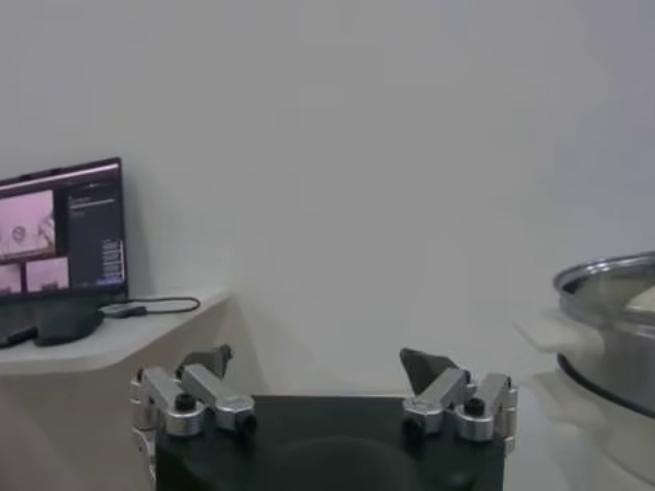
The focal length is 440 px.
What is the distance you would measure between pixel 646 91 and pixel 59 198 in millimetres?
965

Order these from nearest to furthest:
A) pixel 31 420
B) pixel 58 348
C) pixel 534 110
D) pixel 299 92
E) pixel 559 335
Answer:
pixel 559 335
pixel 58 348
pixel 534 110
pixel 299 92
pixel 31 420

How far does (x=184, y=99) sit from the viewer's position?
30.20 inches

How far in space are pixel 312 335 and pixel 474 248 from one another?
299 mm

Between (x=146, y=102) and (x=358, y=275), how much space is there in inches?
19.47

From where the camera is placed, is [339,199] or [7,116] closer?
[339,199]

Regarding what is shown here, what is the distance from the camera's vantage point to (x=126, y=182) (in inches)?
31.34

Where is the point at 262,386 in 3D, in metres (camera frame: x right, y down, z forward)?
(-0.117, 0.250, 0.772)

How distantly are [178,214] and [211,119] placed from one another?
0.586 ft

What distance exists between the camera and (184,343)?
792mm

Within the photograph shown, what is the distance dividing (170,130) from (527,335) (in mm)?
666

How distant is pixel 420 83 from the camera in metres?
0.698

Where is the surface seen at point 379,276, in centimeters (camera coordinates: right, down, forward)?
(8.3, 5.1, 72.5)

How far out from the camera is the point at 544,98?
66.7 centimetres

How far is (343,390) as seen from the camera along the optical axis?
2.446 ft

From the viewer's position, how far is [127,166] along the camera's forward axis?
79.4 centimetres

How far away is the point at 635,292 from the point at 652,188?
25.8 cm

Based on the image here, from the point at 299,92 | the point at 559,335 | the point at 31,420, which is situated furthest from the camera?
the point at 31,420

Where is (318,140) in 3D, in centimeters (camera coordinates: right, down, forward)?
(-1.7, -17.3, 73.0)

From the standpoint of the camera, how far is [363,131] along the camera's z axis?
2.351ft

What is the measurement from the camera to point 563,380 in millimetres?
397

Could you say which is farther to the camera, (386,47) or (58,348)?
(386,47)
